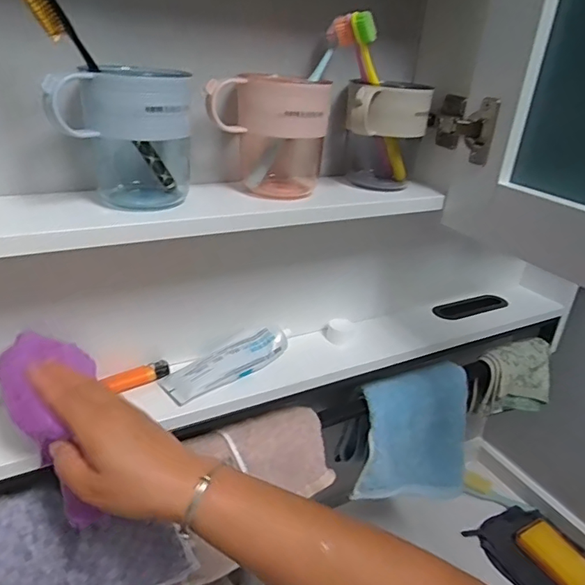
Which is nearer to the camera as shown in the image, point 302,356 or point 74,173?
point 74,173

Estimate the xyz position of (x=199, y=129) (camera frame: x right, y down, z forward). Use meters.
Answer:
(-0.090, -0.159, 0.478)

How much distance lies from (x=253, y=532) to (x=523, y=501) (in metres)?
0.721

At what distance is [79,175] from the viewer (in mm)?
423

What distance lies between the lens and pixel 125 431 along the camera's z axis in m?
0.367

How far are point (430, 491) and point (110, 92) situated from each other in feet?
1.980

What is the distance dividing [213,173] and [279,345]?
0.201 metres

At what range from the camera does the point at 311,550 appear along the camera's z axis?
1.171ft

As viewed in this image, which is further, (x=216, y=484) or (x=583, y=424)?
(x=583, y=424)

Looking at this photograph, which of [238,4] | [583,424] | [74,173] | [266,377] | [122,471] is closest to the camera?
[122,471]

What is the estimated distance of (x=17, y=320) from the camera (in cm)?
56.3

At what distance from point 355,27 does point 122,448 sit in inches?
15.72

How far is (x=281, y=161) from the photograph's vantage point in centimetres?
51.7

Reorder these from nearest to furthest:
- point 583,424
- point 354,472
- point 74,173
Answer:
point 74,173
point 354,472
point 583,424

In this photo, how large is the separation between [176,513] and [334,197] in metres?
0.315

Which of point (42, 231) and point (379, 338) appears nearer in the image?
point (42, 231)

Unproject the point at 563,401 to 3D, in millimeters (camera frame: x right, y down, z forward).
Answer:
(458, 184, 831)

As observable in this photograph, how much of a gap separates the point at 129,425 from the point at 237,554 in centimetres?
12.3

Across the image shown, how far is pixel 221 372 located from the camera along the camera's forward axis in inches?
20.19

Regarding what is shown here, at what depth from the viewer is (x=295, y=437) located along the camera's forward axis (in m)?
0.542

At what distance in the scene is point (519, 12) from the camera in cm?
43.9

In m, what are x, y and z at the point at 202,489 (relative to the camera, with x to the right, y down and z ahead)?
(-0.066, 0.145, 0.362)

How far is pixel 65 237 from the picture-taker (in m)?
0.359
